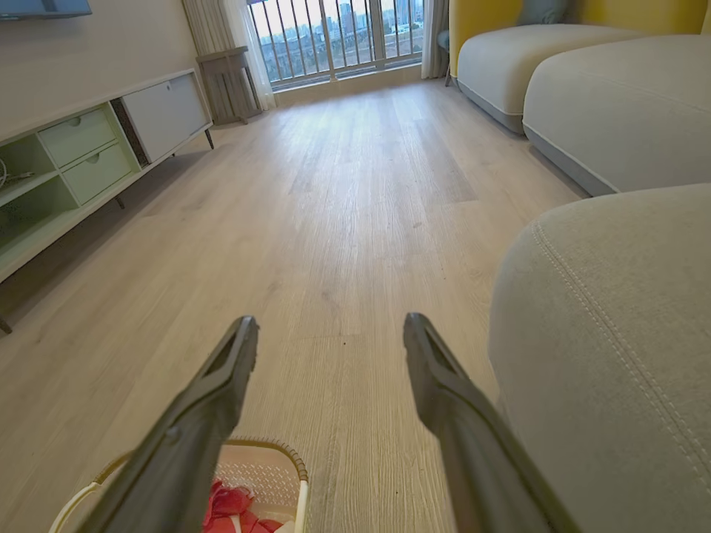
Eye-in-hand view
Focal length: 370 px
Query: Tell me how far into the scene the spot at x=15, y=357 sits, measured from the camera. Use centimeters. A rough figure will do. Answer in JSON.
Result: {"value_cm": 95}
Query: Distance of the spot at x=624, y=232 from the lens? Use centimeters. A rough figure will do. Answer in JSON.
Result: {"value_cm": 38}
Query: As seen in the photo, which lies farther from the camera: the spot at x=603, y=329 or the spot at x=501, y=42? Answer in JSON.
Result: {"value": "spot at x=501, y=42"}
